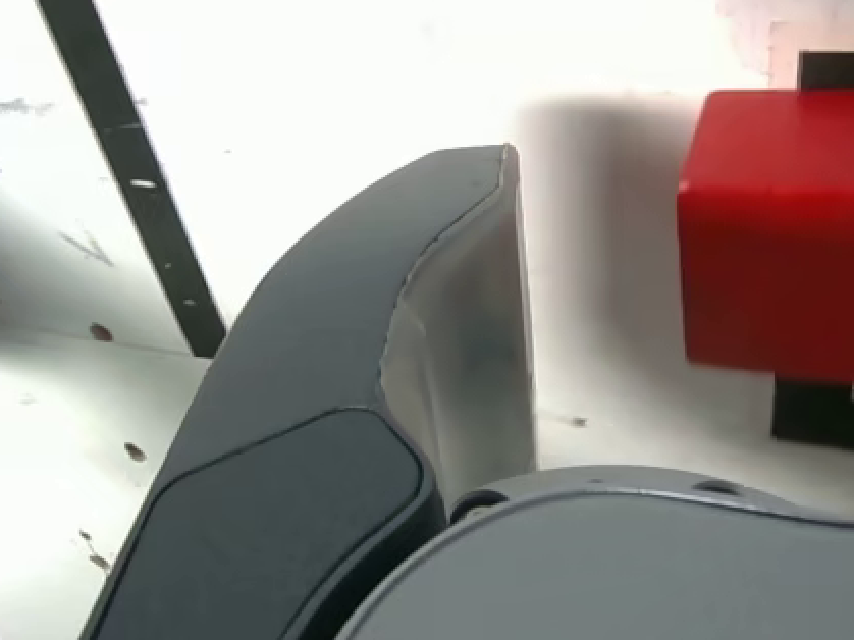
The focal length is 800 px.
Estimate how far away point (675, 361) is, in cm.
20.5
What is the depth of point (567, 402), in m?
0.23
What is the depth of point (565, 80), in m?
0.17
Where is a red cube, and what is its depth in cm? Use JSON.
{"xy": [808, 190], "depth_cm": 12.4}
